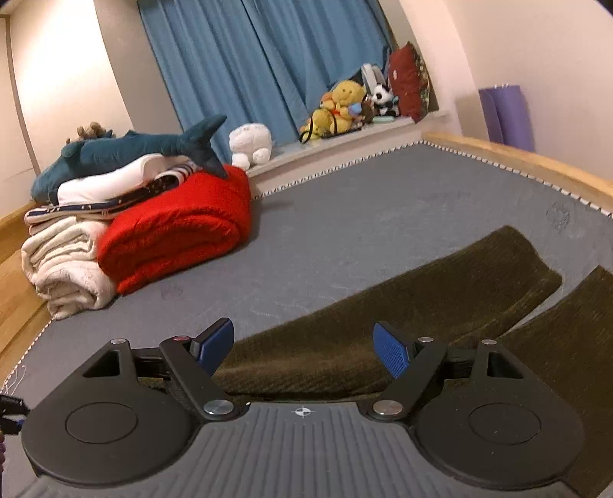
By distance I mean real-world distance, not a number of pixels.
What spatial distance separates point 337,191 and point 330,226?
27.6 centimetres

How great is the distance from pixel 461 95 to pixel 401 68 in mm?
336

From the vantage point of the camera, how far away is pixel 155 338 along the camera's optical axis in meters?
0.59

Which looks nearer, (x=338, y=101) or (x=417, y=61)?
(x=417, y=61)

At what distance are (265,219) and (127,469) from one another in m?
1.01

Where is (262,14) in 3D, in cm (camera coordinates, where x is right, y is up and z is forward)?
(-28.3, 166.6, 142.3)

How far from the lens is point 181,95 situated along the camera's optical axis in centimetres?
164.5

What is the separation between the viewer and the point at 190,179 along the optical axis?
92.8 centimetres

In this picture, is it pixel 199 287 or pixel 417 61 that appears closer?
pixel 199 287

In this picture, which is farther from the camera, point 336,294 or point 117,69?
point 117,69

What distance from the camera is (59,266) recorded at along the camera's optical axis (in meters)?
0.85

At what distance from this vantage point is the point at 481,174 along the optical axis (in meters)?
0.69

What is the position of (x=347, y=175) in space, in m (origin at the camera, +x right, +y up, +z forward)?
(0.179, 0.335, 1.131)

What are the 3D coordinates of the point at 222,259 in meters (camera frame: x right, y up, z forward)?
(-0.247, -0.006, 0.855)

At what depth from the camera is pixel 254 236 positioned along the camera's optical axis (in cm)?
92.1

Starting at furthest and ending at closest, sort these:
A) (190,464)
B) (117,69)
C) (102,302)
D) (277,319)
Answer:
(117,69), (102,302), (277,319), (190,464)

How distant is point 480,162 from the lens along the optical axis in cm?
77.0

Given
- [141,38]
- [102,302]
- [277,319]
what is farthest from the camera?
[141,38]

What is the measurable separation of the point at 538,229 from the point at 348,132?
1034 millimetres

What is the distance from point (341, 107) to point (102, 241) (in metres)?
1.25

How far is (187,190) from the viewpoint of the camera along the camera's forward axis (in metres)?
0.86

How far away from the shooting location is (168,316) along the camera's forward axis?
66.4 cm

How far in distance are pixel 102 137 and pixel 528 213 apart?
5.585ft
